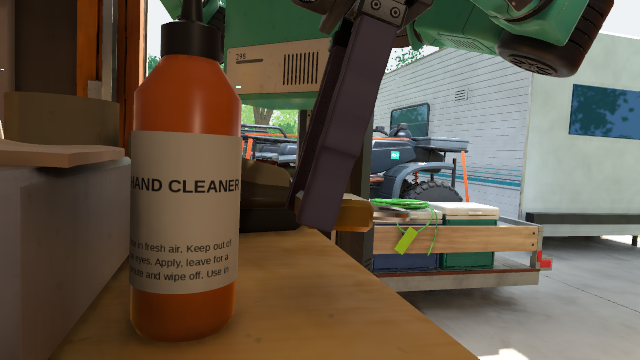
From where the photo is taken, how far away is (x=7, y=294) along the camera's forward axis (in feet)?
0.346

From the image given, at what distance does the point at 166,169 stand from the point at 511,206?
187.10 inches

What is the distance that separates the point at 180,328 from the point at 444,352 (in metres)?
0.102

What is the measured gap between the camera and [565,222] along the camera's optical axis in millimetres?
4216

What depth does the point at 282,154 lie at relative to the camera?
300.7cm

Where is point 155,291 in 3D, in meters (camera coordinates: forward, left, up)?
(0.147, 0.061, -0.042)

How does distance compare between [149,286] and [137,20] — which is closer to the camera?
[149,286]

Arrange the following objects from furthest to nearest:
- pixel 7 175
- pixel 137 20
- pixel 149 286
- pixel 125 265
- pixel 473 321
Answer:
pixel 473 321 > pixel 137 20 > pixel 125 265 > pixel 149 286 > pixel 7 175

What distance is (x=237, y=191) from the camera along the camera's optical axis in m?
0.163

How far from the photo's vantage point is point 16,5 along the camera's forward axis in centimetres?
109.7

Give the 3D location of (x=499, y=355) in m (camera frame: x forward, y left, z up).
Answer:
(2.035, -0.924, -0.903)

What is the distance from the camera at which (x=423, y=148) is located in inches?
129.09

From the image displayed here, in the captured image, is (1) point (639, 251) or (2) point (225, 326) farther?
(1) point (639, 251)

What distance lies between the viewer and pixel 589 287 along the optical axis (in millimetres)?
3251

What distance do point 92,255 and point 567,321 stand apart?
9.888ft

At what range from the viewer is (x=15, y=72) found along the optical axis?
110.9 cm

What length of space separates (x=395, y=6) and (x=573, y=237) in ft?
20.929

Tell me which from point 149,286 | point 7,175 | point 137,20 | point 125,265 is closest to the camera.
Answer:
point 7,175

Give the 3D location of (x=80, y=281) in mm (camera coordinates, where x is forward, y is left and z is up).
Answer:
(159, 96, -41)

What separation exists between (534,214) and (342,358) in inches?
178.93

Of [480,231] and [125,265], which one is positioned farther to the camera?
[480,231]

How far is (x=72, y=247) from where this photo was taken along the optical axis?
0.148 m

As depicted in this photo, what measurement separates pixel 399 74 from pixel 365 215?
730.3 cm
